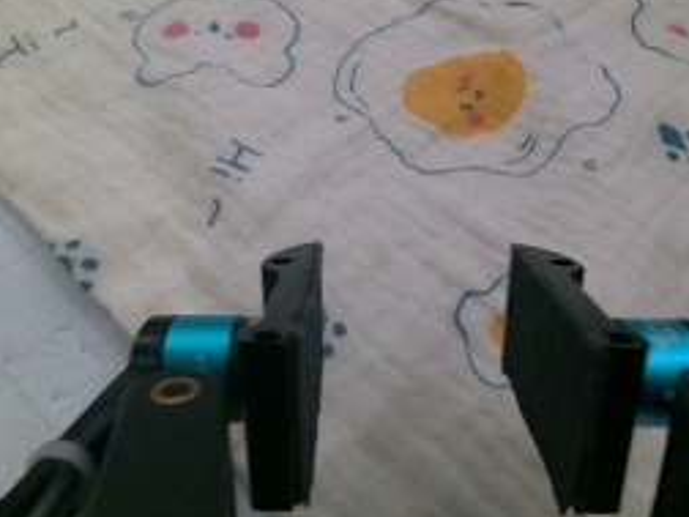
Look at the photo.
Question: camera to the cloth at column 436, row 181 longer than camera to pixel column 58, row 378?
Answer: Yes.

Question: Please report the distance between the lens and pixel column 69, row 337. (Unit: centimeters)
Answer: ~13 cm.

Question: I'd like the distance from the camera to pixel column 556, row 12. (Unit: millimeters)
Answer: ~216 mm.

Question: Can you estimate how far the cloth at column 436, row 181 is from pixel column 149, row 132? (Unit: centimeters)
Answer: ~8 cm.

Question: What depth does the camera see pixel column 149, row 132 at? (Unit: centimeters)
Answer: ~17 cm.

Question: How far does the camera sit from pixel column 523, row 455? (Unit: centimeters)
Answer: ~12 cm.

